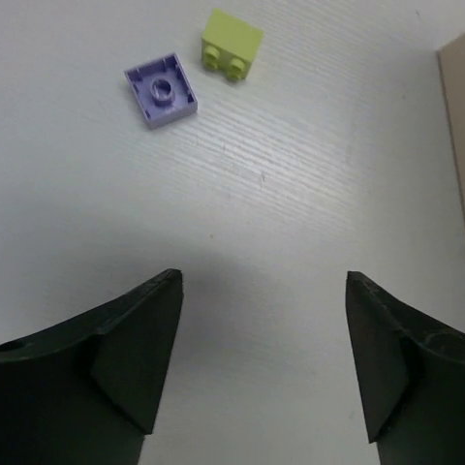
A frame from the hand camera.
fingertips to the yellow-green lego along approach axis - 14.3 cm
the yellow-green lego lateral position vs fingertips - left by 2.2 cm
